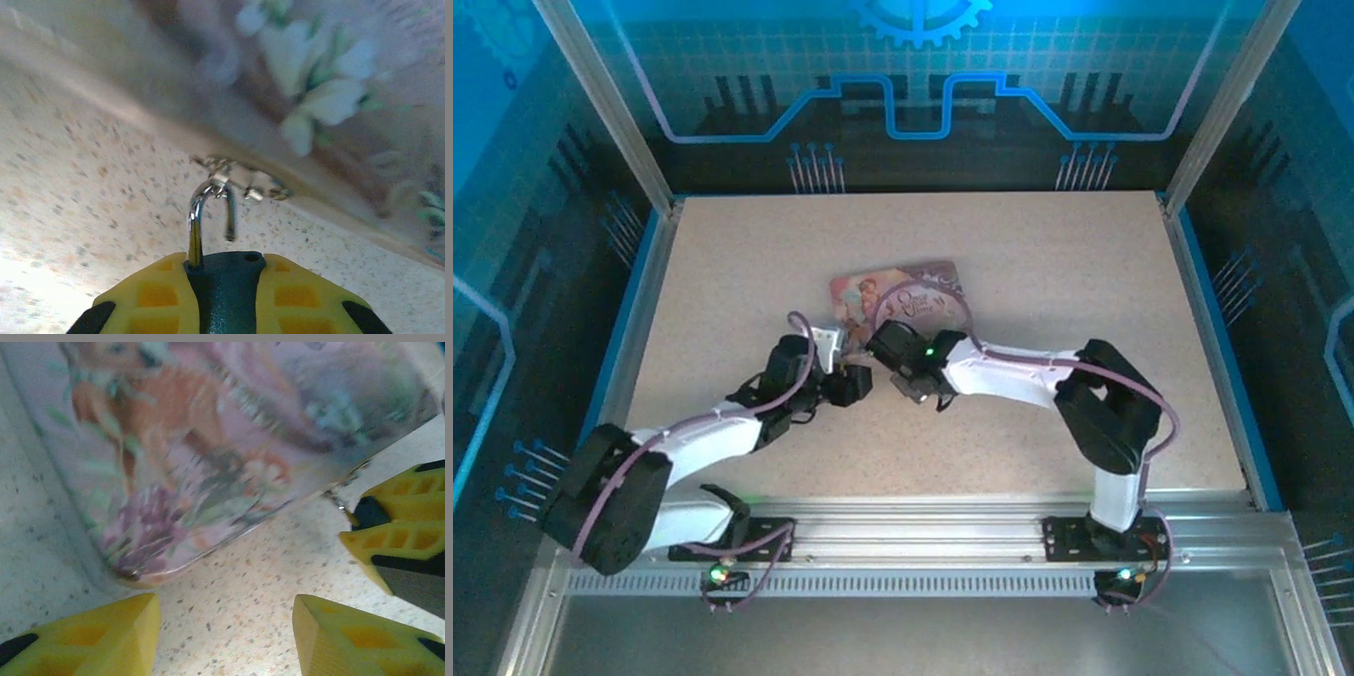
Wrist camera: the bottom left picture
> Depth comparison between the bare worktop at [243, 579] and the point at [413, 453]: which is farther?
the point at [413, 453]
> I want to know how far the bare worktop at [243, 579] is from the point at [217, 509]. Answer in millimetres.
Around 83 millimetres.
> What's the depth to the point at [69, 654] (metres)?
Depth: 0.059 metres.
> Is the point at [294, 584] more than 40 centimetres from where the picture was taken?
no
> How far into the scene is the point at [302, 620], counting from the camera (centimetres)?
I'd estimate 8.4 centimetres.
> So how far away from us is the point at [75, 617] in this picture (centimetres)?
Estimated at 7.3 centimetres.
